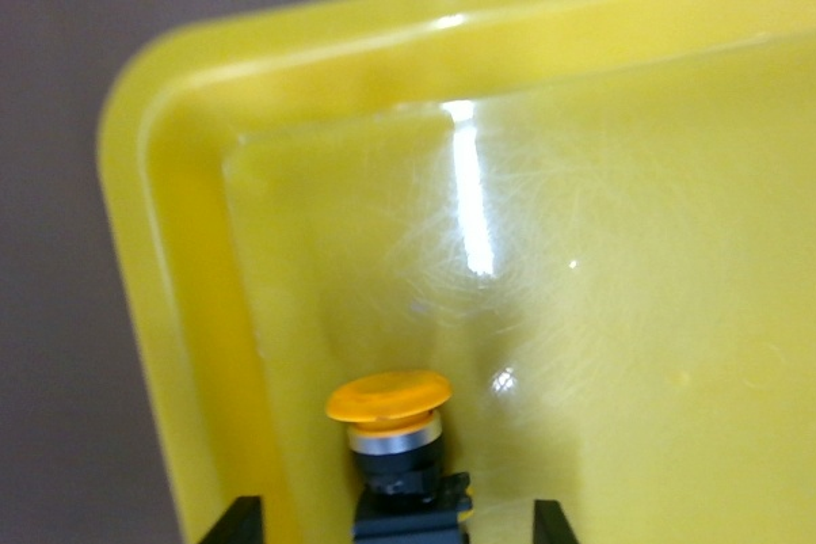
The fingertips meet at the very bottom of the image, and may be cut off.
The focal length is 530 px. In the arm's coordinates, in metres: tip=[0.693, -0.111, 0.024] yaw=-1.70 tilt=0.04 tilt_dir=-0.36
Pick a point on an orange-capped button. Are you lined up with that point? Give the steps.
Orange-capped button: pixel (401, 510)
Where the gripper would land: (402, 518)
Error right in the image ≈ 0.000 m
Error up in the image ≈ 0.004 m
Image right, in the arm's axes = (cos(yaw), sin(yaw)) = (cos(-1.70), sin(-1.70)) = (-0.129, -0.992)
Image up, in the arm's axes = (-sin(yaw), cos(yaw)) = (0.992, -0.129)
Move = error right × image right + error up × image up = 0.000 × (-0.129, -0.992) + 0.004 × (0.992, -0.129) = (0.004, -0.001) m
Goal = tip + move = (0.693, -0.111) + (0.004, -0.001) = (0.697, -0.112) m
Distance to move = √(0.004² + (-0.001)²) = 0.004 m
Lined up (within 0.02 m)? 0.004 < 0.02, so yes
